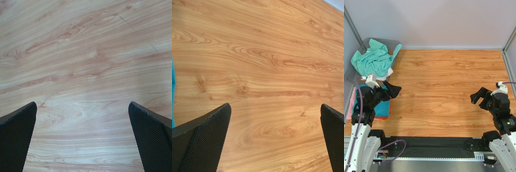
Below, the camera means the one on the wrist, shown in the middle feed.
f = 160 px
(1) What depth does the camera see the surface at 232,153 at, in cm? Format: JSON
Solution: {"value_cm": 31.4}
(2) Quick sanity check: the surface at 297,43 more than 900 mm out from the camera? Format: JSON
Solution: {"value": false}
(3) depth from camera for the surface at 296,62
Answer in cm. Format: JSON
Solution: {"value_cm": 48.3}
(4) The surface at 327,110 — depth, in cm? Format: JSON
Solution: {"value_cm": 12.2}
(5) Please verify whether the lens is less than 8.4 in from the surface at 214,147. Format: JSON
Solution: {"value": true}
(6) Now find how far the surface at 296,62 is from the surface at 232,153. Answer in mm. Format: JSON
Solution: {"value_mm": 320}
